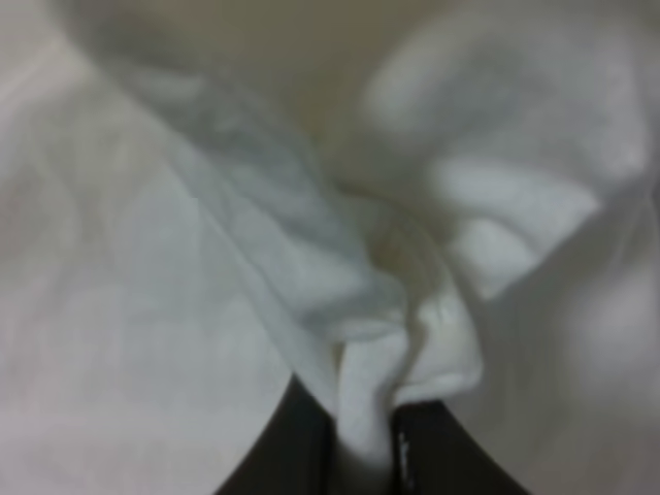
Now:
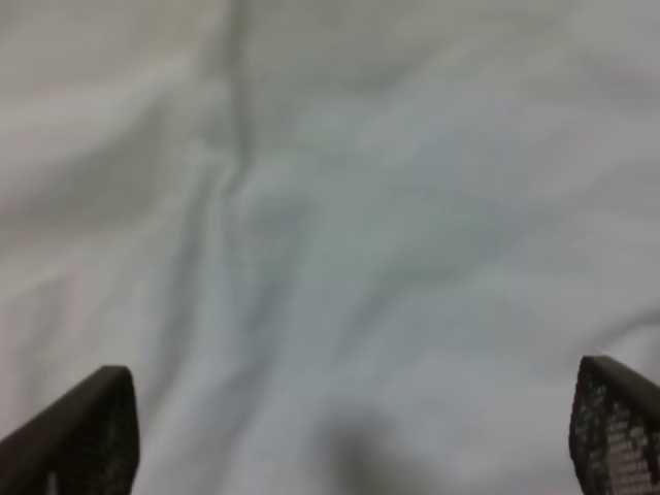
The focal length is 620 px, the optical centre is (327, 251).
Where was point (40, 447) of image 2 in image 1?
on the gripper
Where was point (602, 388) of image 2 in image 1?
on the gripper
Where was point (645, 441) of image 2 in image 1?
on the gripper
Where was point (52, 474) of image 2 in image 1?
on the gripper
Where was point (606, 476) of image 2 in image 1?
on the gripper
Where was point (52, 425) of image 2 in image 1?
on the gripper
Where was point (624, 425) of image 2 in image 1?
on the gripper
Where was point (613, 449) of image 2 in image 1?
on the gripper
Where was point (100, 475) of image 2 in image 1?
on the gripper
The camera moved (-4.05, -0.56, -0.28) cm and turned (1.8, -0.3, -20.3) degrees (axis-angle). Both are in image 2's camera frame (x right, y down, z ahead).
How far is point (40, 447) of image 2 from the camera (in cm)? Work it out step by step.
Match in image 1: it moves with the camera, so can't triangulate
Estimated depth ≈ 9.2 cm
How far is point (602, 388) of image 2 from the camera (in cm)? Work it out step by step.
Match in image 1: it moves with the camera, so can't triangulate
Estimated depth ≈ 11.4 cm
